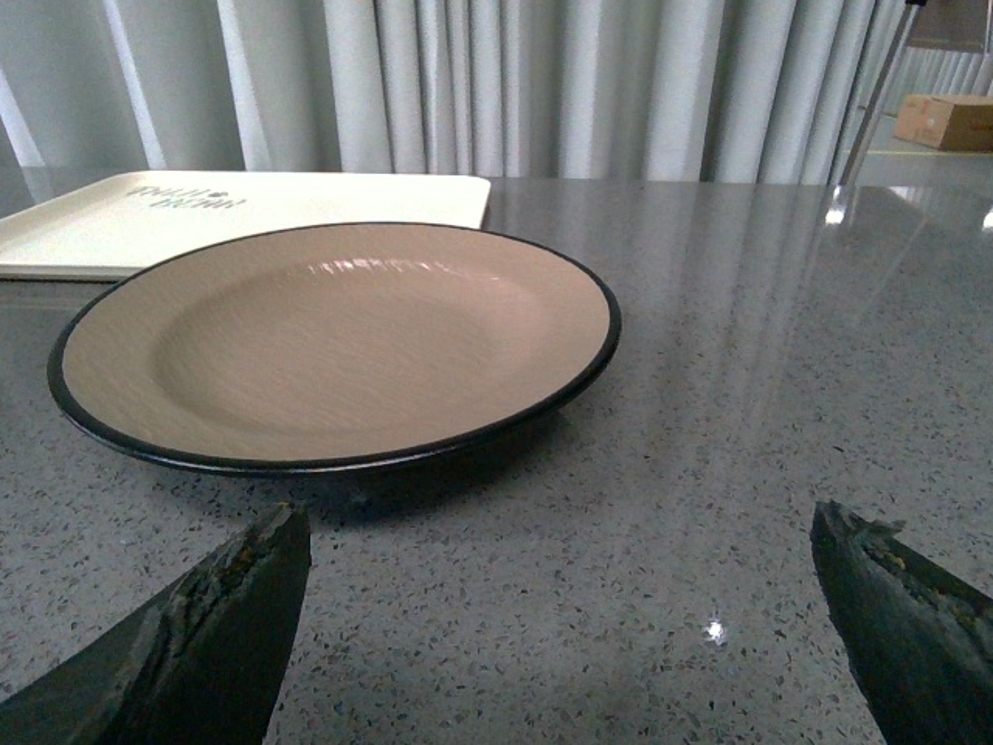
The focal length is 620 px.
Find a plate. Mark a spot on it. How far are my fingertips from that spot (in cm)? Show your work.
Where the fingertips would meet: pixel (545, 518), depth ~ 10.0 cm
Plate: pixel (363, 345), depth ~ 29.2 cm
Ahead = object depth - fingertip depth = 29.2 - 10.0 = 19.2 cm
Right of the fingertips ~ -7.1 cm
Down from the fingertips ~ -3.9 cm
Distance = sqrt(ahead**2 + right**2 + down**2) = sqrt(19.2**2 + (-7.1)**2 + (-3.9)**2) = 20.8 cm
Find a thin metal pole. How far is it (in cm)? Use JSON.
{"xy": [857, 159], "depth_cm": 66.5}
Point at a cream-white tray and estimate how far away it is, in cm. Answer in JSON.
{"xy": [126, 224], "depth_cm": 51.8}
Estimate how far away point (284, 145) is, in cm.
67.7
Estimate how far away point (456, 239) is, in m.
0.334
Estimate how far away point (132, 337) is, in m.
0.253
